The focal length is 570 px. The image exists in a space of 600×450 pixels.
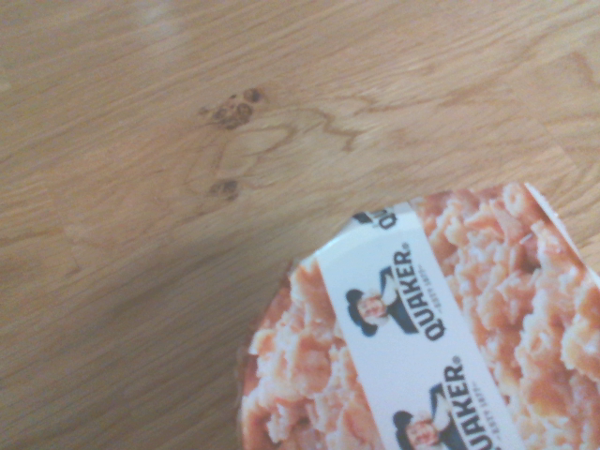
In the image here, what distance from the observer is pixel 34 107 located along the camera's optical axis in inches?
11.99

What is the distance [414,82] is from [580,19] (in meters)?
0.108

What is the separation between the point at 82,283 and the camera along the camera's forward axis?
25.7 centimetres

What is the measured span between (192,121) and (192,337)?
11.7 cm

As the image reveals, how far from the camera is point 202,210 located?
0.275 m

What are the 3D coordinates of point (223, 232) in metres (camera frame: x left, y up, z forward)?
(0.037, -0.006, 0.269)

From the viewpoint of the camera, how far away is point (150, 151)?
29.1cm

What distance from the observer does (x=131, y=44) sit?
1.070 ft

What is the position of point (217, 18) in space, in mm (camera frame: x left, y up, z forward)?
(49, 118, 336)

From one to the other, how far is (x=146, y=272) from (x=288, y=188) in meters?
0.078

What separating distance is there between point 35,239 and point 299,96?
150 mm

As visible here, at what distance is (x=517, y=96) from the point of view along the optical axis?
30.5 cm

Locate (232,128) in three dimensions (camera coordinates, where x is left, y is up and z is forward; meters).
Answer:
(0.036, 0.048, 0.298)

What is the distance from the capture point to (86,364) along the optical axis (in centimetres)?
24.0

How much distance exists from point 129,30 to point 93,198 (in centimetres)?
11.3

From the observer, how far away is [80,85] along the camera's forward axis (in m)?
0.312

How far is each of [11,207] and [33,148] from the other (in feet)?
0.114

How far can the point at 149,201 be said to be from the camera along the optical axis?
277 millimetres
